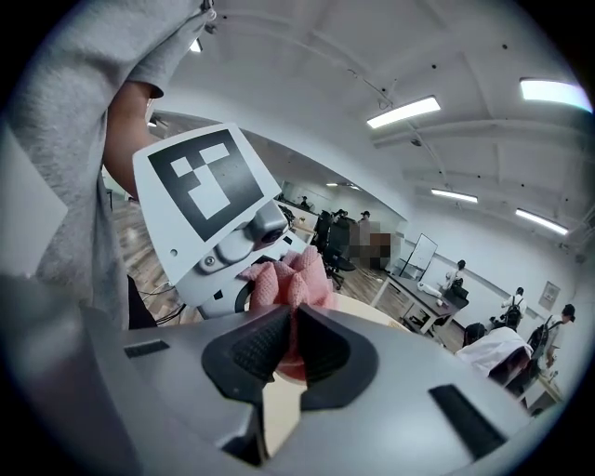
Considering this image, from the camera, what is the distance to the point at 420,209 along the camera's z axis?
3.909 metres

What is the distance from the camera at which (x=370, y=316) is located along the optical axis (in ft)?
2.048

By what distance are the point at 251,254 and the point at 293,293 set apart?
0.050 metres

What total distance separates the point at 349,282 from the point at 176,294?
9.697 feet

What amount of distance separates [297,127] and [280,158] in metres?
1.641

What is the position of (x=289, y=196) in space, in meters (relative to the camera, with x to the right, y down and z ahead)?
(-0.240, -1.363, 4.735)

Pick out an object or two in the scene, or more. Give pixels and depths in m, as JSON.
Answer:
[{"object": "cloth", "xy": [288, 279], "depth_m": 0.116}]

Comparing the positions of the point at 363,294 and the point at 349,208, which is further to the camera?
the point at 349,208

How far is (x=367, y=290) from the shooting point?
2.741 metres

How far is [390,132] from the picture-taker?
2445 millimetres

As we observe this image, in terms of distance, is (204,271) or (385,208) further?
(385,208)

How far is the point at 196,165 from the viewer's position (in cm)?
7.3

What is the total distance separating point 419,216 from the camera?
3920 mm

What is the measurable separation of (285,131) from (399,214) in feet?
13.970

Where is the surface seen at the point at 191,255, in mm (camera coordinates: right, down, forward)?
(-63, 11, 72)

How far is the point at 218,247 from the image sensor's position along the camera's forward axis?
3.89 inches

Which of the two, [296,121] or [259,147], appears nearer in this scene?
[296,121]

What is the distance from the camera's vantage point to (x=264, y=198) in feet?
0.350
